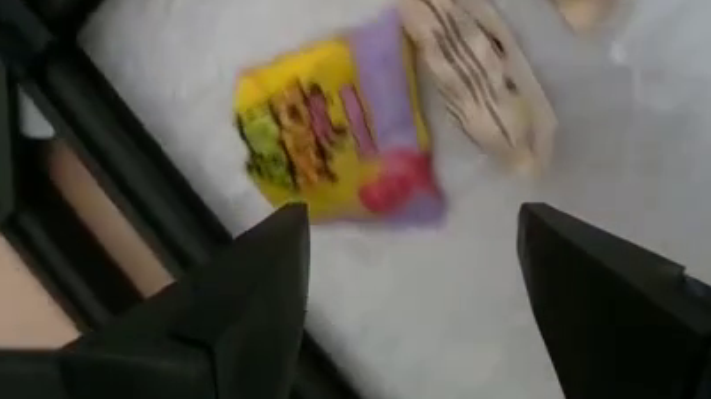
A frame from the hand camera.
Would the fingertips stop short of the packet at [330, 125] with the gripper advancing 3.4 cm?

yes

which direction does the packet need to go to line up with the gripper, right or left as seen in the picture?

right

